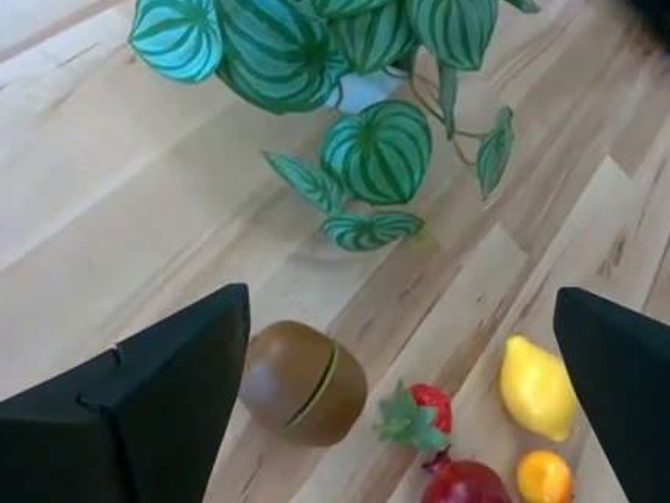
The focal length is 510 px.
**To center the strawberry seen at (417, 414) on the gripper's axis, what sideways and vertical motion is required?**
Right: 2.3 cm, down: 12.9 cm

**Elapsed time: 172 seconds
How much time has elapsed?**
172 seconds

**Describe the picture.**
Black gripper fingers frame a wooden surface holding a striped-leaf plant, a brown rounded object with a slit, and several red, yellow and orange fruits.

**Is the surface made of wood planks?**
Yes, the surface shows wood planks.

**Looking at the image, how far left or right of the fingertips is the green leafy plant seen at (321, 35)?**
Left: 2.6 cm

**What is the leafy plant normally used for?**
It is normally used as decoration.

**Must the jaws be moved left so they line up with the lemon seen at (537, 387)?**
Nope

**How far forward must the end effector still travel before its fingertips draw level with the green leafy plant seen at (321, 35)?**
15.3 cm

